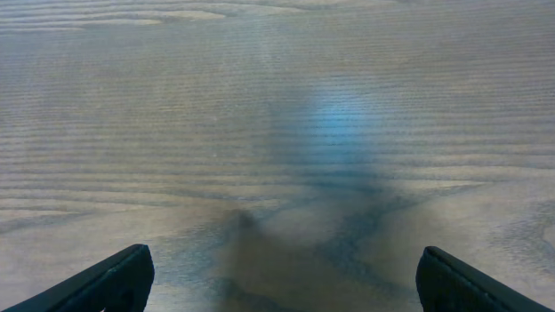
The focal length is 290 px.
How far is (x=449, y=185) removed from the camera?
0.179 metres

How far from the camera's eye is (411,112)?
20.6 centimetres

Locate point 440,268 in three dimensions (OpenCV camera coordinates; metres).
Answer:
(0.047, 0.032, 0.081)

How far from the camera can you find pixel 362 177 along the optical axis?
186 mm

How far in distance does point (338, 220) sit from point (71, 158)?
190mm

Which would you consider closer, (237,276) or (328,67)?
(237,276)

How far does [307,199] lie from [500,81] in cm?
17.4

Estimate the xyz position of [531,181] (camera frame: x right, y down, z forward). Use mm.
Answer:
(159, 16, 176)

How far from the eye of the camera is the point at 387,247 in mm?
165

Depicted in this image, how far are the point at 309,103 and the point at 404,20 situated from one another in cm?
12.4

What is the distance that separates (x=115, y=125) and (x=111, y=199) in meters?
0.060

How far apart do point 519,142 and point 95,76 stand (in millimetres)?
325

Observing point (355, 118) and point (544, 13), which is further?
point (544, 13)

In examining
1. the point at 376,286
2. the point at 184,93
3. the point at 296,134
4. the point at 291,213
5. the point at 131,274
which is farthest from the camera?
the point at 184,93

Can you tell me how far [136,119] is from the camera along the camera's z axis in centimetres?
21.9

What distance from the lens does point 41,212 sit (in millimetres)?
190

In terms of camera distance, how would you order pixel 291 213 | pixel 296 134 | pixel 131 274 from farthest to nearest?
pixel 296 134
pixel 291 213
pixel 131 274

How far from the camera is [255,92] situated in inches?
8.78

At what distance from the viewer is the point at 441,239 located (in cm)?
16.5

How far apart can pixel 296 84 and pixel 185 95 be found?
0.087 metres

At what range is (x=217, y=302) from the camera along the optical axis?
15.8 centimetres

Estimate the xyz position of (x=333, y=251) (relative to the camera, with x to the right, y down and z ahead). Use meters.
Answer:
(0.033, 0.055, 0.166)

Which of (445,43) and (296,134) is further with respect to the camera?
(445,43)
